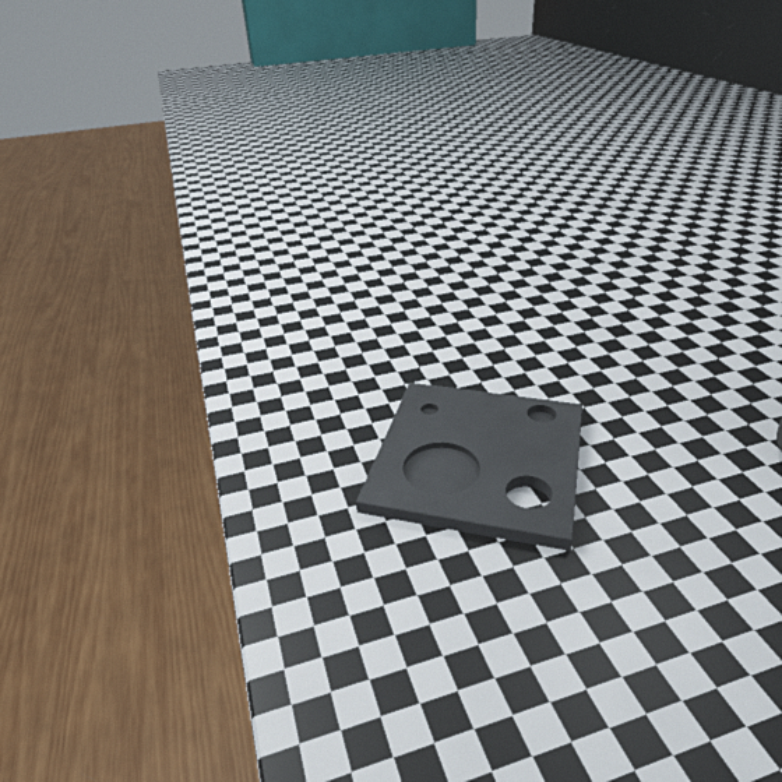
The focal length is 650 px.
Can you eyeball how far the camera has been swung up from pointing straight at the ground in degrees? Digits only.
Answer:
54
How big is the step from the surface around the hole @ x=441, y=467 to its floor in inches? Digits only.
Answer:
0.2
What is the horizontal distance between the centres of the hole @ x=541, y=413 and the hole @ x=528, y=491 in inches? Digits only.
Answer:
2.9
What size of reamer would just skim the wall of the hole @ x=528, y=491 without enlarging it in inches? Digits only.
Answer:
1.0
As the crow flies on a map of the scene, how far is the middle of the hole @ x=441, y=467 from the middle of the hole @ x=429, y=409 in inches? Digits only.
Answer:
2.2
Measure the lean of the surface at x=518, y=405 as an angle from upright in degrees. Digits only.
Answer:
89
